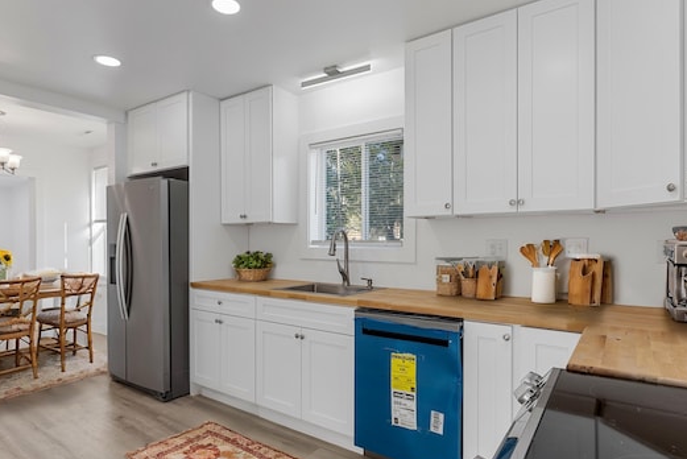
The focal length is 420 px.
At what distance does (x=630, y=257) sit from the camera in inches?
87.5

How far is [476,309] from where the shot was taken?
2.12 meters

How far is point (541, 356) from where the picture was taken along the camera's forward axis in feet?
6.06

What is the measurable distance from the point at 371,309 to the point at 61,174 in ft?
18.1

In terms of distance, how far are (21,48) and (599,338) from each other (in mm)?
3520

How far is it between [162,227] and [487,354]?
103 inches

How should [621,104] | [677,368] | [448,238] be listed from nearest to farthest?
[677,368]
[621,104]
[448,238]

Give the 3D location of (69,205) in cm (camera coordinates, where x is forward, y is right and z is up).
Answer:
(595, -389, 34)

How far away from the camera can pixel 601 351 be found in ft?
4.48

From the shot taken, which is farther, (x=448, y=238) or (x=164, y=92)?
(x=164, y=92)

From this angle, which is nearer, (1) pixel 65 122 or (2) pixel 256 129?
(2) pixel 256 129

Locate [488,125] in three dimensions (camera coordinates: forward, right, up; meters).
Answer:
(2.37, 0.80, 0.56)

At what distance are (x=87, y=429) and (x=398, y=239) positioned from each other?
8.27 ft

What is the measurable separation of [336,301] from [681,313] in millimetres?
1623

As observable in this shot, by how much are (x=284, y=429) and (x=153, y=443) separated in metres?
0.83

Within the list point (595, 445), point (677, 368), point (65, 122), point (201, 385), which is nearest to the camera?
point (595, 445)

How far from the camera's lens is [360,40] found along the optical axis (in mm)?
2654

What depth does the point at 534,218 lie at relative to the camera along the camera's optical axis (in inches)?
99.3

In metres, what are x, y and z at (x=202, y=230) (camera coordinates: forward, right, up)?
(3.61, -1.21, -0.01)

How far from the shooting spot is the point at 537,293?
7.52 feet

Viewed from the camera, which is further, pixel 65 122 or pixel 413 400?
pixel 65 122

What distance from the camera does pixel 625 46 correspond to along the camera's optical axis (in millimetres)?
1927

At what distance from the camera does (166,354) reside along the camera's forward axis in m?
3.36
